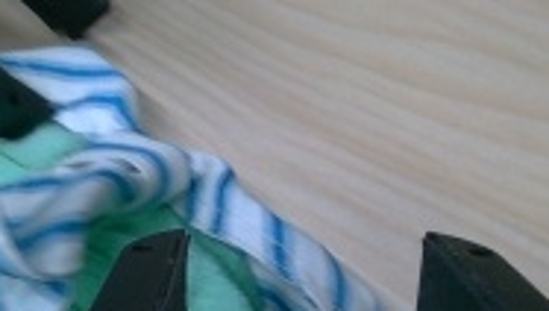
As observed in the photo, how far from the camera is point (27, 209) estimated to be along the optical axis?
120mm

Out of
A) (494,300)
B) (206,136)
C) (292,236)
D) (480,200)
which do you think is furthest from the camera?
(206,136)

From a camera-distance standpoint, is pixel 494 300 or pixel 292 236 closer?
pixel 494 300

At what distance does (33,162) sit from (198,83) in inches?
2.33

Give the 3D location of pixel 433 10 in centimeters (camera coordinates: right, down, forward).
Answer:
(5.1, -4.7, 21.9)

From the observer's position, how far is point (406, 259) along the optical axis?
0.522 ft

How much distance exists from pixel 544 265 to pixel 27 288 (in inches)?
4.70

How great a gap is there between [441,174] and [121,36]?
0.383ft

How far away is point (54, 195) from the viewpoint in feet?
0.407

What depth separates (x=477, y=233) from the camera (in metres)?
0.163

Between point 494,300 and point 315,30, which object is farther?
point 315,30

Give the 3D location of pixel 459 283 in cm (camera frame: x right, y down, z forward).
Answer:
(2.5, 1.7, 8.6)

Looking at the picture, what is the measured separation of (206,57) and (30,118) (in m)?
0.063

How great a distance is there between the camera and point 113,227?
0.479 feet

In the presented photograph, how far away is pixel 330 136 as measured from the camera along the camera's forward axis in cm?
18.6

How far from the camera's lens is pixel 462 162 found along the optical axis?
0.178 meters

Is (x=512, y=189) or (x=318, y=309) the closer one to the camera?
(x=318, y=309)

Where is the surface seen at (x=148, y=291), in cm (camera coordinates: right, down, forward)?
(-1.6, 1.8, 8.0)

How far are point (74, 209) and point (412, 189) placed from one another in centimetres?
9.1

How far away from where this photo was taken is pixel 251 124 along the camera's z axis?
7.53 inches

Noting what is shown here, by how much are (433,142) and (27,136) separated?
112mm

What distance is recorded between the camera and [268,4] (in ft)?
0.742

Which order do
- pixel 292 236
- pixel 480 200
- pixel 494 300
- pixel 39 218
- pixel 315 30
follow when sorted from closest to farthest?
pixel 494 300 < pixel 39 218 < pixel 292 236 < pixel 480 200 < pixel 315 30
